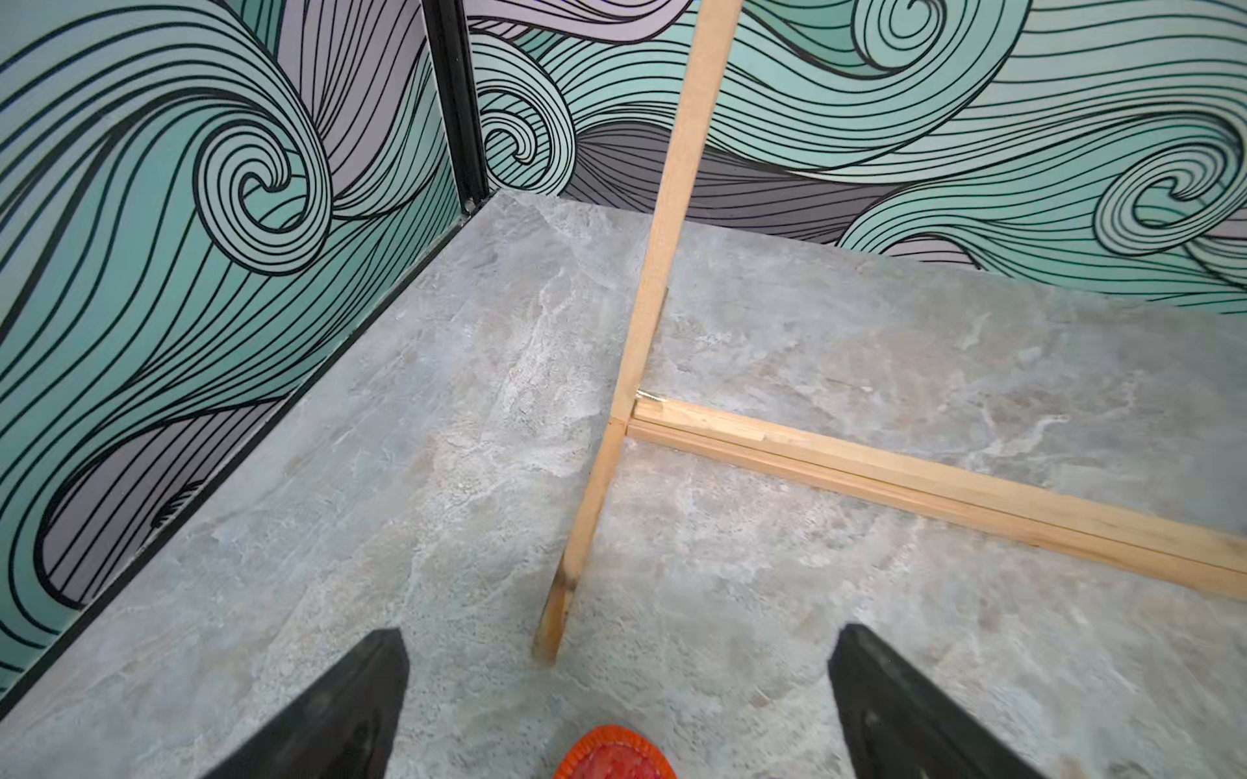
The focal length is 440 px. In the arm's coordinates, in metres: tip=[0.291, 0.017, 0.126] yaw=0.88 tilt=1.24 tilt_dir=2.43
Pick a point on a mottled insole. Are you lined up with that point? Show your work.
Mottled insole: at (613, 752)
Spot straight below the gripper: (603, 740)
Offset right in the image ≈ 0.004 m
Offset up in the image ≈ -0.003 m
Image right, in the arm's axes = (cos(yaw), sin(yaw)) = (cos(0.88), sin(0.88)) = (0.637, 0.771)
Image up, in the arm's axes = (-sin(yaw), cos(yaw)) = (-0.771, 0.637)
Move = offset right × image right + offset up × image up = 0.004 × (0.637, 0.771) + (-0.003) × (-0.771, 0.637) = (0.005, 0.001) m
New position = tip + move = (0.291, 0.017) + (0.005, 0.001) = (0.296, 0.018) m
Length of the move = √(0.005² + 0.001²) = 0.005 m
Lined up (within 0.02 m)? 0.005 < 0.02, so yes
